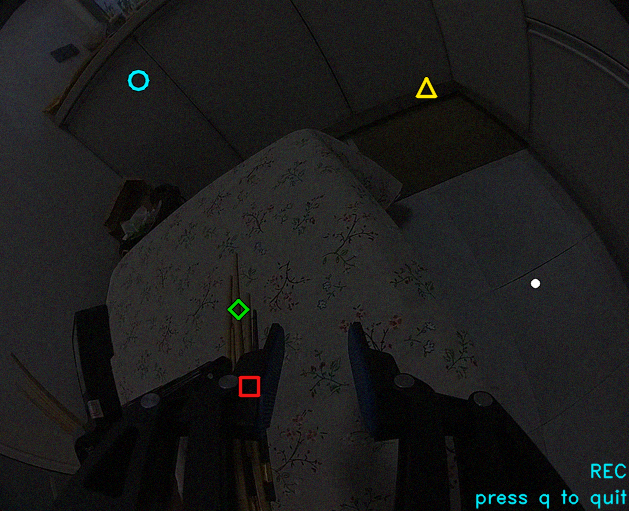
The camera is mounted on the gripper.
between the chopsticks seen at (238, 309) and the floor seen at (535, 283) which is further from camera the floor
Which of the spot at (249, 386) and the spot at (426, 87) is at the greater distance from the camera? the spot at (426, 87)
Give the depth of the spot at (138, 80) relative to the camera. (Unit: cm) ~51.9 centimetres
